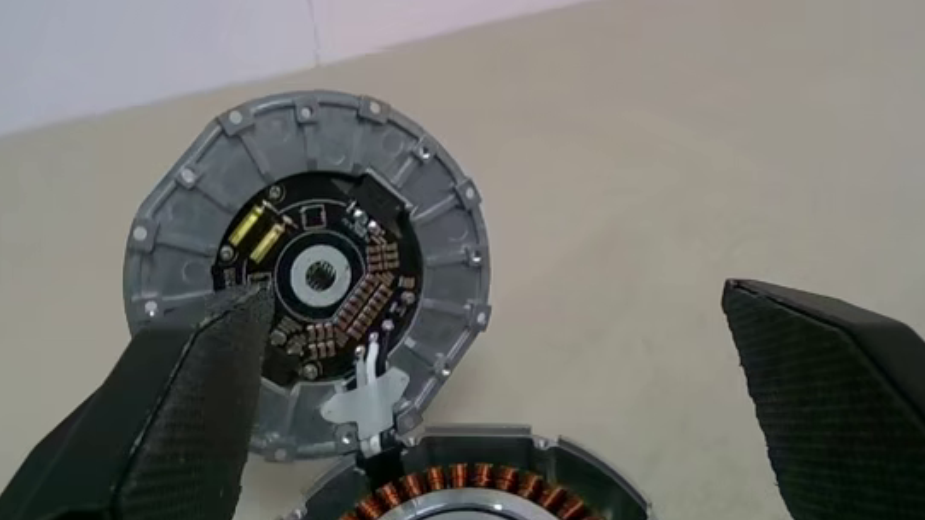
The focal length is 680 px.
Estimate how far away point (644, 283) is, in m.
0.28
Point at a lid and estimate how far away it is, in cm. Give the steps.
Location: (318, 196)
Edge pixels: (191, 145), (438, 388)
Apparent size = sqrt((438 - 191)^2 + (388 - 145)^2) = 346 px
Real size: about 9.0 cm
Depth = focal length * real size / apparent size = 680 * 9.0 / 346 = 17.7 cm
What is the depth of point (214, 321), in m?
0.08
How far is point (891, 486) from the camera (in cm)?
6.7
